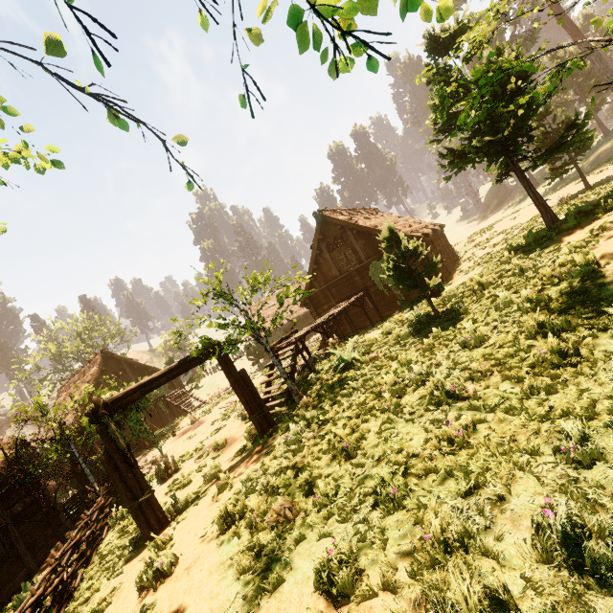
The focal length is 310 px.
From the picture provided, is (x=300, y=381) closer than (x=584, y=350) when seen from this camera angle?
No

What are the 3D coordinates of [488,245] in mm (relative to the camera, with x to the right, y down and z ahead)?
(12640, -4235, 21344)

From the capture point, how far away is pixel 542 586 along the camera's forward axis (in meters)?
2.55

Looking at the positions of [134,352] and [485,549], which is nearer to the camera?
[485,549]

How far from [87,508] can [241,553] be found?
486 inches

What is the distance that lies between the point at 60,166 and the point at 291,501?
5708 mm

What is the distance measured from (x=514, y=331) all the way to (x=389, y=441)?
375 centimetres

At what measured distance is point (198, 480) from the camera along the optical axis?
32.6 feet

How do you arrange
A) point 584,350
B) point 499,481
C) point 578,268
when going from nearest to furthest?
point 499,481
point 584,350
point 578,268

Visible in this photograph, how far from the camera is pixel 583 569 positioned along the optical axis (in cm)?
256

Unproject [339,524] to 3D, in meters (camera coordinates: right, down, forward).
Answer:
(0.48, 3.15, 4.43)

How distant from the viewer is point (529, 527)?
9.90ft

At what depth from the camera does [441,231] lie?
2489 centimetres

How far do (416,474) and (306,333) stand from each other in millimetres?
8791

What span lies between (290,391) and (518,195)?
56435mm

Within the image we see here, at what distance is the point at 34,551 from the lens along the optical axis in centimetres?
1046

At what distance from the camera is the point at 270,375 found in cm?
1280

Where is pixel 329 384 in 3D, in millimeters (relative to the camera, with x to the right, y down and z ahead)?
(662, 2296, 9016)

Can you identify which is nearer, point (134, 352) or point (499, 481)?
point (499, 481)

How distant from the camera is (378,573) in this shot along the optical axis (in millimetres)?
3334

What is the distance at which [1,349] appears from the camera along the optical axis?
203ft

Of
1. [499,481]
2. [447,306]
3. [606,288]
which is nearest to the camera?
[499,481]

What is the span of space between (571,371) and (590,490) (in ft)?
8.19
